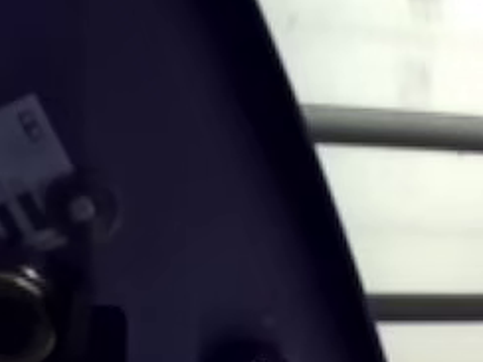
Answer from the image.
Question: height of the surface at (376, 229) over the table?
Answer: About 0.0cm.

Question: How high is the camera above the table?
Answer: About 16.5cm.

